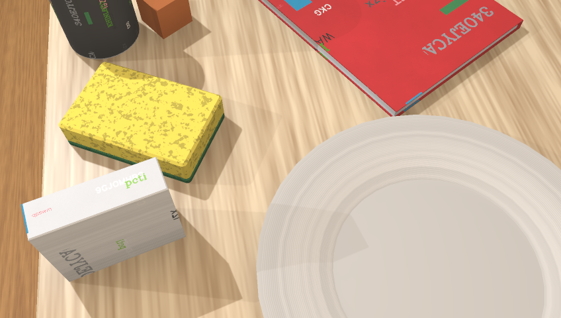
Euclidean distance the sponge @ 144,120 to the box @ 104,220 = 11.2 cm
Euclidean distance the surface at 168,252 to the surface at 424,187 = 20.3 cm
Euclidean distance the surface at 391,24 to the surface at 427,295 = 25.5 cm
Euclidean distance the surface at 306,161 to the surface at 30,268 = 116.9 cm
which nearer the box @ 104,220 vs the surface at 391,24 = the box @ 104,220
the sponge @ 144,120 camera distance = 43.3 cm
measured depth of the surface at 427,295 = 38.3 cm
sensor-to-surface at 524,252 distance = 39.9 cm
